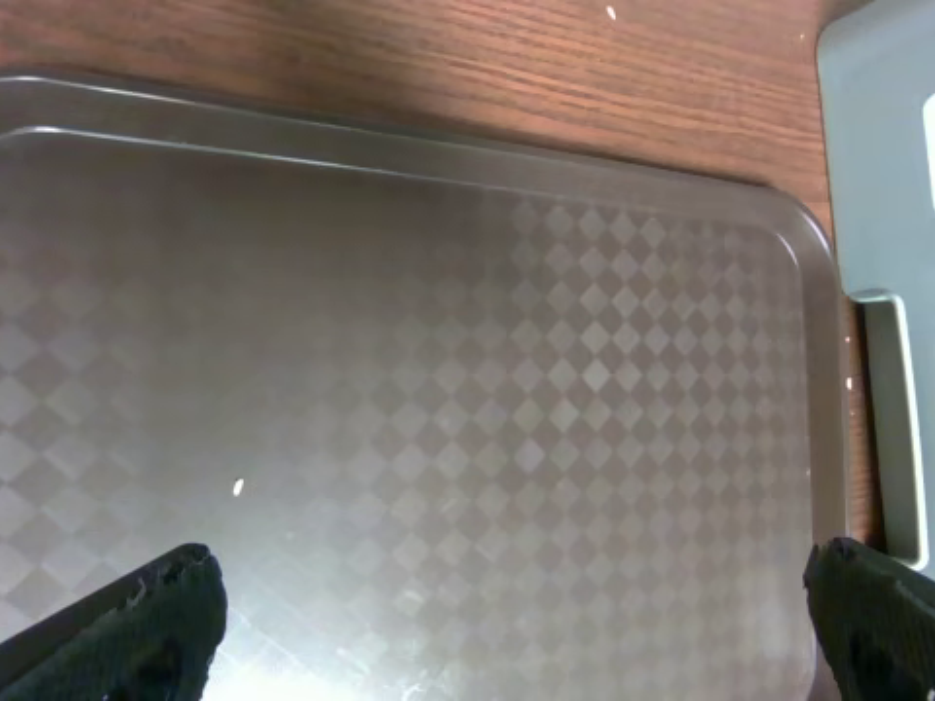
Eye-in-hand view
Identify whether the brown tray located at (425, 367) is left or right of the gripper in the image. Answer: left
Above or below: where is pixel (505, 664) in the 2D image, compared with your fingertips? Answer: below
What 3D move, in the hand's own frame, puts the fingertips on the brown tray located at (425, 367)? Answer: 1.4 in to the left, 1.9 in down and 6.4 in forward
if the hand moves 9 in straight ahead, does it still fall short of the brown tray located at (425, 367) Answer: no
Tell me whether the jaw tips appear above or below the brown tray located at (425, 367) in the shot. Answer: below
